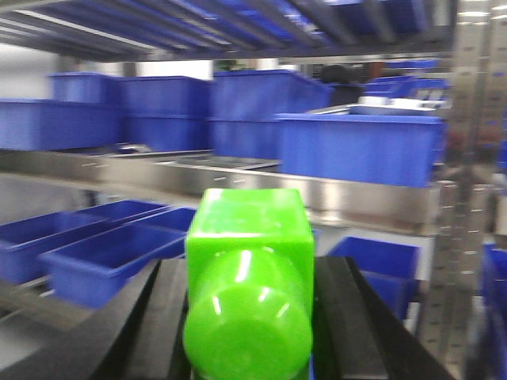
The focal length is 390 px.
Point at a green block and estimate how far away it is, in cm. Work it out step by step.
Pixel: (247, 229)
Edge pixels: (188, 283), (313, 285)
Apparent size = √((313 − 188)² + (285 − 283)²) = 125 px
Physical size ≈ 2.9 cm
Distance = focal length × physical size / apparent size = 390 × 2.9 / 125 = 9.0 cm
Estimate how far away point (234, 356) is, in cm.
8.3
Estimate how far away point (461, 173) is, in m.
0.841
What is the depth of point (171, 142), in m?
1.534
